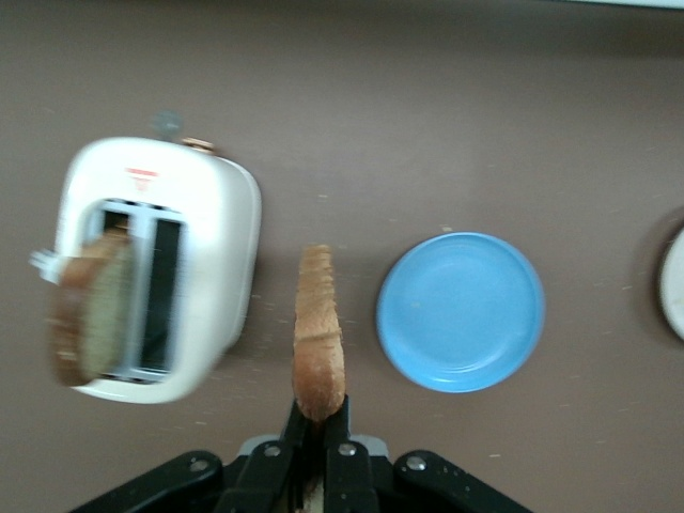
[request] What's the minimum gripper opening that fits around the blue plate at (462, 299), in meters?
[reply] The blue plate at (462, 299): about 0.203 meters.
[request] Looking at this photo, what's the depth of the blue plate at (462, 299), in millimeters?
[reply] Approximately 513 millimeters.
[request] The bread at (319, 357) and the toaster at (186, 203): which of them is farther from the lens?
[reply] Probably the toaster.
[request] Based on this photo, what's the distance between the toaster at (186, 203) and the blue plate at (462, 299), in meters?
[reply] It comes to 0.342 meters.
